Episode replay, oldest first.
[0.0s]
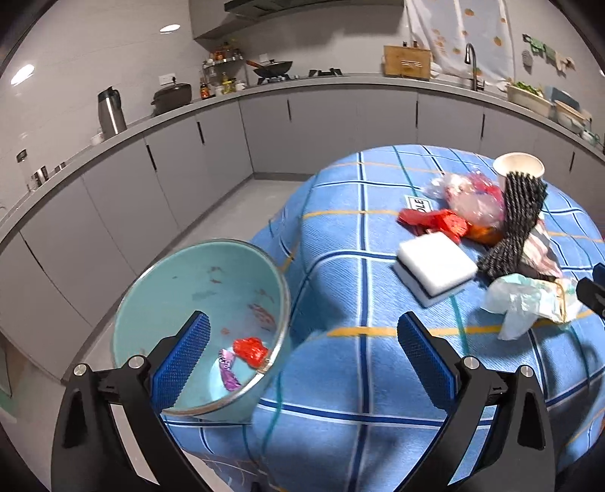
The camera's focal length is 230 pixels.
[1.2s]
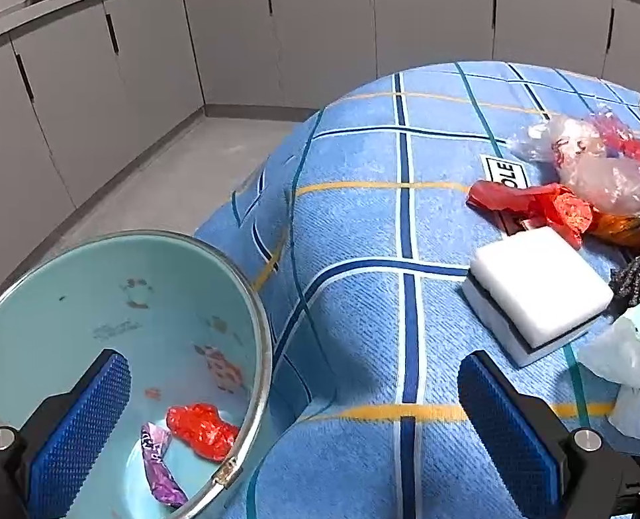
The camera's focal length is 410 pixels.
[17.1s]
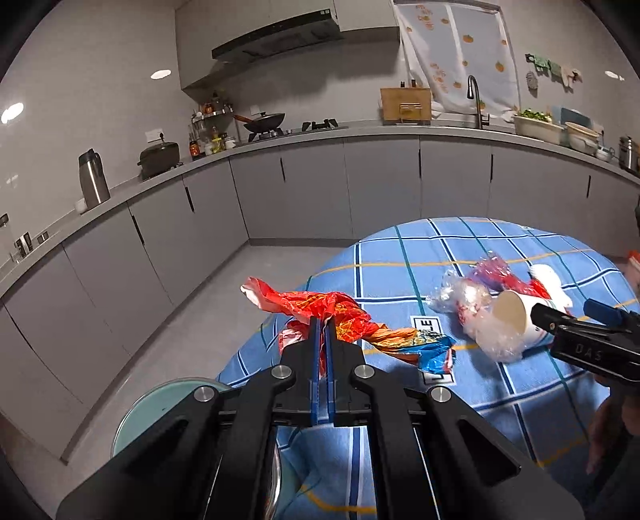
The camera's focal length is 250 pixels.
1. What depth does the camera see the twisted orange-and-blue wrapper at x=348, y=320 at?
Around 143 millimeters
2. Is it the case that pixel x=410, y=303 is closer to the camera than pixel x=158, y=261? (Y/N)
Y
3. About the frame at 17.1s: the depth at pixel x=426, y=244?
Around 411 millimeters
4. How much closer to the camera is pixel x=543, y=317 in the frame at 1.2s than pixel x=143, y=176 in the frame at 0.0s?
821 millimeters
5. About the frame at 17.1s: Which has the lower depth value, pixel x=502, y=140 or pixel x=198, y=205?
Pixel x=502, y=140
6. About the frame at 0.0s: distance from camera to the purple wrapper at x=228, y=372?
Around 315 millimeters
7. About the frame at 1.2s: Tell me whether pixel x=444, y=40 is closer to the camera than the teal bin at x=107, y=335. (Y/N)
N
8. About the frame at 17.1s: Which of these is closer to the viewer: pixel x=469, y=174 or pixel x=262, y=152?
Pixel x=469, y=174
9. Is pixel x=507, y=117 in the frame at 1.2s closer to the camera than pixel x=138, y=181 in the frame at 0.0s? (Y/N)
Y
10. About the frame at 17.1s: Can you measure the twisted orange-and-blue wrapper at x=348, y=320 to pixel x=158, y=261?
Around 1304 millimeters
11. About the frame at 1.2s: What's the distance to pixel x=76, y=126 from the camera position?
Around 1140 millimeters
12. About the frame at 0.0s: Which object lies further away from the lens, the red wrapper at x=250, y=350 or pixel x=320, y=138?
Pixel x=320, y=138
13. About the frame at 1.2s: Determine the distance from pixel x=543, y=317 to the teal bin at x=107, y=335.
Around 325 millimeters
